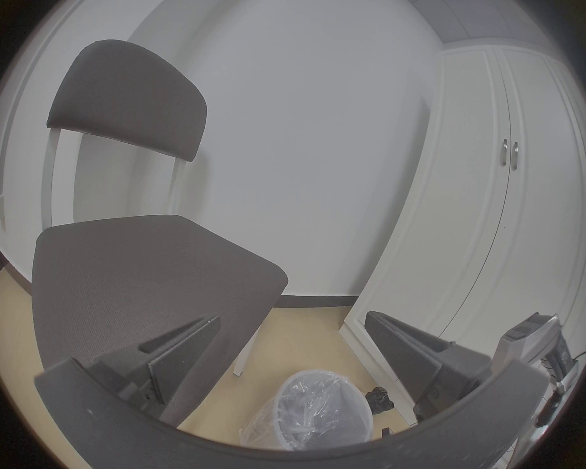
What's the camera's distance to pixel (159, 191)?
Its depth is about 459 millimetres.

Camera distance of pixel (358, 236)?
That's 886 millimetres.

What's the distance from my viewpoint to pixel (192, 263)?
Around 232 millimetres.

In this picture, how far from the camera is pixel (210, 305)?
Its depth is about 173 millimetres.

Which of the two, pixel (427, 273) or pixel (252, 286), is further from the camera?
Pixel (427, 273) is more distant.

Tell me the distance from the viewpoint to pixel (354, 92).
571 millimetres, roughly.

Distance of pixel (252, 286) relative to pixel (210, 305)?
roughly 80 millimetres

